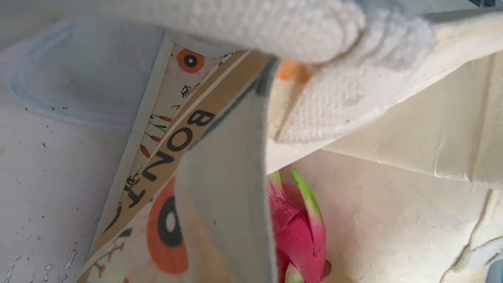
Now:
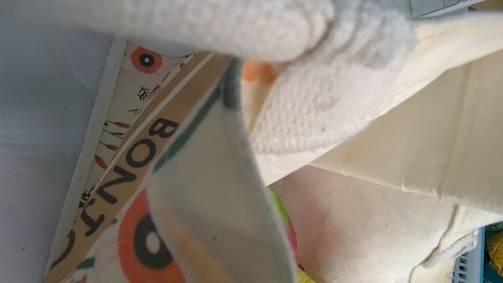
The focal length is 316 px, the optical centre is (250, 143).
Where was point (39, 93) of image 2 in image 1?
[109, 74]
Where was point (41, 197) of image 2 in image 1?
[98, 165]
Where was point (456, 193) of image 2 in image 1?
[486, 179]
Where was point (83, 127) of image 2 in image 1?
[141, 109]
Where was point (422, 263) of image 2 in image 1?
[452, 267]
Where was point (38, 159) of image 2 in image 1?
[101, 131]
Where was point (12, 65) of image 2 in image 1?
[91, 47]
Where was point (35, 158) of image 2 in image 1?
[98, 130]
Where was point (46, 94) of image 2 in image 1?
[114, 75]
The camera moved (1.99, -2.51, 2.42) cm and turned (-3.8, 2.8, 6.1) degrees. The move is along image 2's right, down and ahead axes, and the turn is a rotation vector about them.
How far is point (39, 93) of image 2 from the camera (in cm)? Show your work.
Same point in image 1: (109, 74)
Lens distortion: small
Corrected for the turn = (109, 74) rotated by (3.8, -2.8, -6.1) degrees = (80, 67)
Parallax in x = 80 - 39 = 41 px
Pixels from centre = 80 - 250 = -170 px
Depth = (focal length * move right - pixels from centre * move ahead) / parallax = (316 * 1.99 - (-170) * 2.42) / 41 = (628.84 - (-411.4)) / 41 = 1040.24 / 41 = 25.4 cm
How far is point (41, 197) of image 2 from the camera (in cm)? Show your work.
Same point in image 1: (98, 165)
Lens distortion: small
Corrected for the turn = (98, 165) rotated by (3.8, -2.8, -6.1) degrees = (81, 162)
Parallax in x = 81 - 41 = 40 px
Pixels from centre = 81 - 250 = -169 px
Depth = (focal length * move right - pixels from centre * move ahead) / parallax = (316 * 1.99 - (-169) * 2.42) / 40 = (628.84 - (-408.98)) / 40 = 1037.82 / 40 = 25.9 cm
